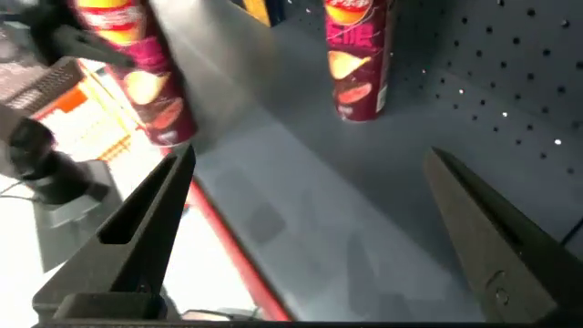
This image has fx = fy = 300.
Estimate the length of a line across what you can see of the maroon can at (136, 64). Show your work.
True size ≈ 6.4 cm
Opposite edges: (115, 77), (167, 47)
Size in the image = sqrt((167 - 115)^2 + (77 - 47)^2) = 60 px
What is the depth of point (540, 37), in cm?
23.7
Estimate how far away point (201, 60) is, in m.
0.521
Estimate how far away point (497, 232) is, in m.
0.078
